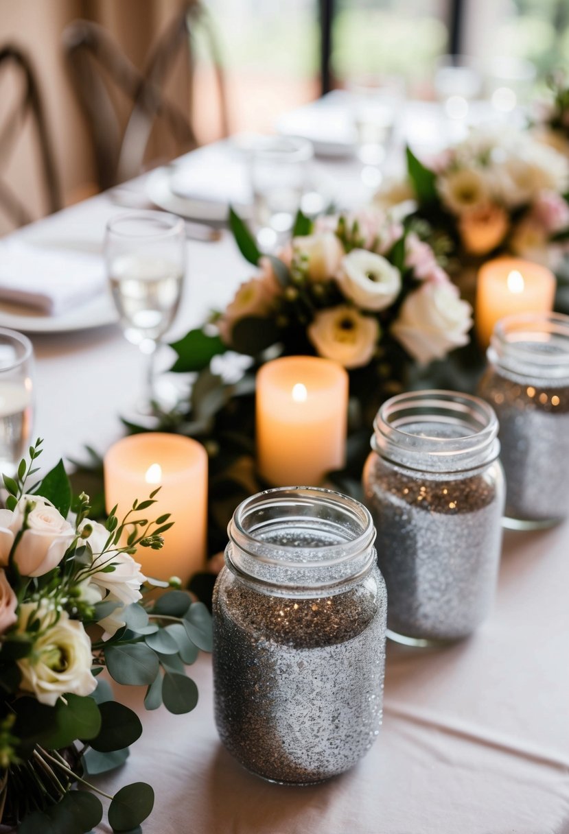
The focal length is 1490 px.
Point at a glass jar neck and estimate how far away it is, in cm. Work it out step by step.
Position in the image: (300, 542)
Opposite edges: (228, 544), (372, 542)
Span in the image = sqrt((372 - 228)^2 + (544 - 542)^2) = 144 px
Real span: about 7.4 cm
Distance from the camera = focal length * real span / span in the image = 1490 * 7.4 / 144 = 76.6 cm
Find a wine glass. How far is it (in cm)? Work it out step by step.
Position in the image: (146, 279)
Opposite edges: (144, 211), (147, 411)
Span in the image = sqrt((147 - 144)^2 + (411 - 211)^2) = 200 px
Real span: about 14.7 cm
Distance from the camera = focal length * real span / span in the image = 1490 * 14.7 / 200 = 109.5 cm
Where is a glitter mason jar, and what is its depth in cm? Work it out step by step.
Position in the image: (298, 634)
Opposite edges: (296, 782), (301, 487)
Span in the image = sqrt((301 - 296)^2 + (782 - 487)^2) = 295 px
Real span: about 15.1 cm
Distance from the camera = focal length * real span / span in the image = 1490 * 15.1 / 295 = 76.3 cm
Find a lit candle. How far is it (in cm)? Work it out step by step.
Position in the image: (173, 496)
Opposite edges: (143, 435), (186, 581)
Span in the image = sqrt((186 - 143)^2 + (581 - 435)^2) = 152 px
Real span: about 9.4 cm
Distance from the camera = focal length * real span / span in the image = 1490 * 9.4 / 152 = 92.1 cm
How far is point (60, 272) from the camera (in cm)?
131.7
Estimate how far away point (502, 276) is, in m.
1.22
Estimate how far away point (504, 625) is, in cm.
91.7
